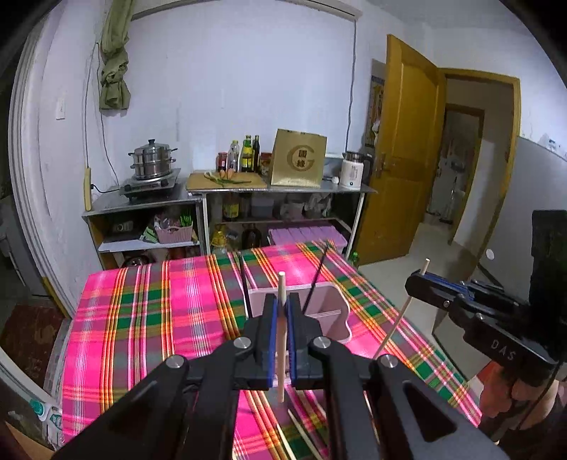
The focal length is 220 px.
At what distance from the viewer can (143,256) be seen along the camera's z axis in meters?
1.258

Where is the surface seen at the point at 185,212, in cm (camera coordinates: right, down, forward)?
(-52.7, -17.1, 112.3)

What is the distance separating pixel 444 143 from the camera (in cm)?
250.7

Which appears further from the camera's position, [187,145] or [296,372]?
[187,145]

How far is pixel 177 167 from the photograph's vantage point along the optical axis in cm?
133.6

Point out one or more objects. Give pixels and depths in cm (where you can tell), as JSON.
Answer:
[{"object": "steamer pot", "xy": [152, 159], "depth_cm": 99.1}, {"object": "gold paper bag", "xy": [297, 157], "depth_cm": 111.4}, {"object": "pink utensil holder", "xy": [333, 311], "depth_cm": 31.3}, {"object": "light wooden chopstick", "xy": [281, 339]}, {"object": "yellow door", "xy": [404, 141], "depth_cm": 132.3}, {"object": "white kettle", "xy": [350, 170], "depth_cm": 125.1}]

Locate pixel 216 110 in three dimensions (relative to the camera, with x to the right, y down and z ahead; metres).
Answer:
(-0.431, -0.891, 1.227)

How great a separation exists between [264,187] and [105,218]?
3.376 feet

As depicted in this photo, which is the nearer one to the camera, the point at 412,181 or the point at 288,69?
the point at 288,69

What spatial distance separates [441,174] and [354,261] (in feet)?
9.148

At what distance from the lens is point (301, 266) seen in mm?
608

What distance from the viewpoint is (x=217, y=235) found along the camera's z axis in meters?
1.500

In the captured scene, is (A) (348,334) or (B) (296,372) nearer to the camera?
(B) (296,372)

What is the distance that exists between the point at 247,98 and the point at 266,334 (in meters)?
1.563

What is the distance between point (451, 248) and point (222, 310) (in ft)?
10.359

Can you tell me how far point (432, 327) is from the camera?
3.975 feet

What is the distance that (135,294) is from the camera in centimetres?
43.7

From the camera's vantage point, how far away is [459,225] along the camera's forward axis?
224.0 cm
